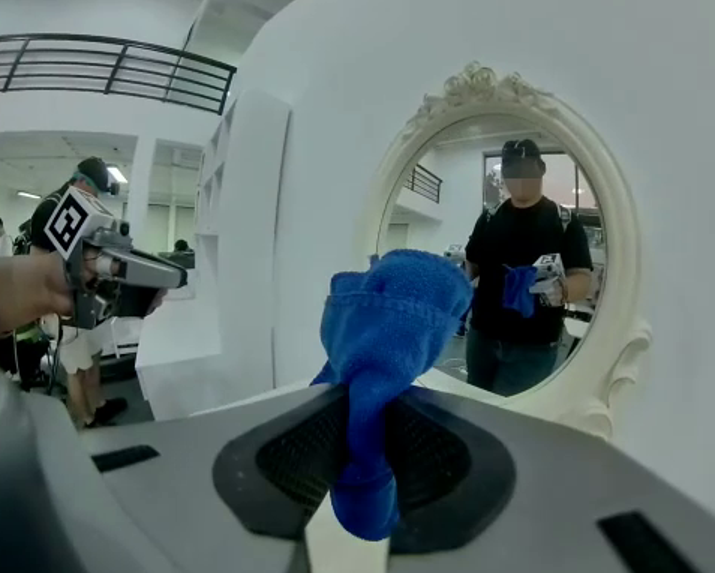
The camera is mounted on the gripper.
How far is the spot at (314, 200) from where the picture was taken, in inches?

Depth: 30.8 in.

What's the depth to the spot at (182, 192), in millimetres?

Roughly 3141 mm from the viewpoint.

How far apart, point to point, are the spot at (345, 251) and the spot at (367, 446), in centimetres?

Looks like 60.3 cm.

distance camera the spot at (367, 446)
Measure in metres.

Somewhere near 0.094 m.

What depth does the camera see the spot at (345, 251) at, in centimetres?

Its depth is about 66.9 cm.

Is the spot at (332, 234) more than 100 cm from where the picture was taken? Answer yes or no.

no

